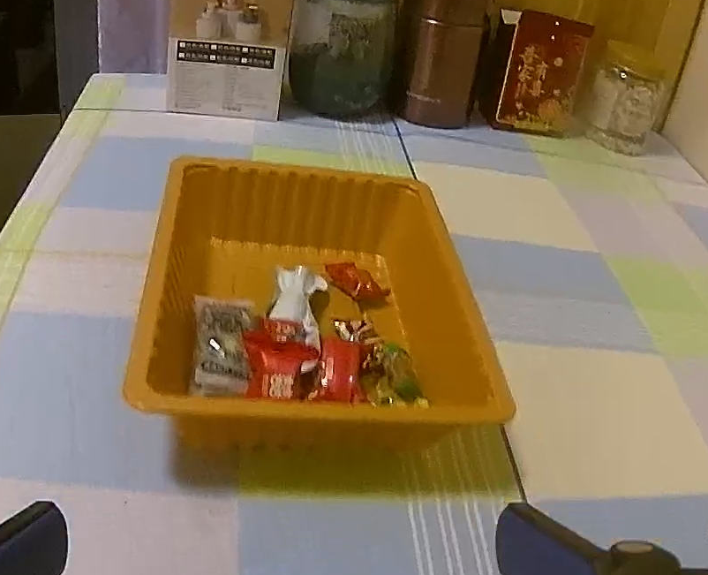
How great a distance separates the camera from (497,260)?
23.52 inches

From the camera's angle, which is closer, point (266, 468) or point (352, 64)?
point (266, 468)

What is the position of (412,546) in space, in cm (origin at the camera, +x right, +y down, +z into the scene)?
(3.5, 14.4, 35.0)

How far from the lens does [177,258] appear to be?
438mm

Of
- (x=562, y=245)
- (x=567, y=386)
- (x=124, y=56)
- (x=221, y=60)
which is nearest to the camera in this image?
(x=567, y=386)

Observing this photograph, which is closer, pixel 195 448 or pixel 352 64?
pixel 195 448

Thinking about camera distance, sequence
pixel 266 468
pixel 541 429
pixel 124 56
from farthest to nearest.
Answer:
pixel 124 56
pixel 541 429
pixel 266 468

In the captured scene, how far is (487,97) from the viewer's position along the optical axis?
844mm

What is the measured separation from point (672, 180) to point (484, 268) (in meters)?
0.431

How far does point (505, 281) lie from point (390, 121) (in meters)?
0.323

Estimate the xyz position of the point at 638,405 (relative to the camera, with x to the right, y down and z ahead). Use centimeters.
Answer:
(22.2, 8.6, 47.1)

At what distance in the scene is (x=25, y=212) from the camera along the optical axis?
1.767ft

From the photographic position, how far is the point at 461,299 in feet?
1.434

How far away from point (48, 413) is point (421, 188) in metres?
0.344

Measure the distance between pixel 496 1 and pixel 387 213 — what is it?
0.452 metres

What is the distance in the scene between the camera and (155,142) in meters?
0.674

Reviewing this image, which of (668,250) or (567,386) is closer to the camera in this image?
(567,386)

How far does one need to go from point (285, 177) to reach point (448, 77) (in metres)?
0.347

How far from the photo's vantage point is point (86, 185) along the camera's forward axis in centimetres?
58.7

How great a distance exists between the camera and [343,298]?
0.515 metres

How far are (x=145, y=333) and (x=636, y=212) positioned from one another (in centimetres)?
60.4

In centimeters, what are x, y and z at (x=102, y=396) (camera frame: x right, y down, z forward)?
(-15.9, 6.8, 39.4)

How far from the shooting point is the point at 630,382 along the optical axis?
1.616 feet
